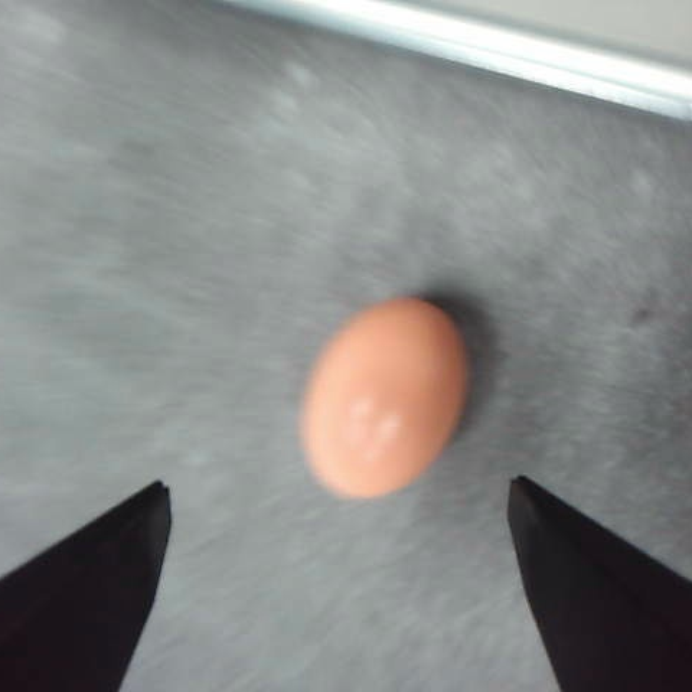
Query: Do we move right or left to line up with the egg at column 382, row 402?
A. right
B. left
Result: A
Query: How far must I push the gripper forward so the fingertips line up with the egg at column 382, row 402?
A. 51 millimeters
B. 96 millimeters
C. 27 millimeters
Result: A
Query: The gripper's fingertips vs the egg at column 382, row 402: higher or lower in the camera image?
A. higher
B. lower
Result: B
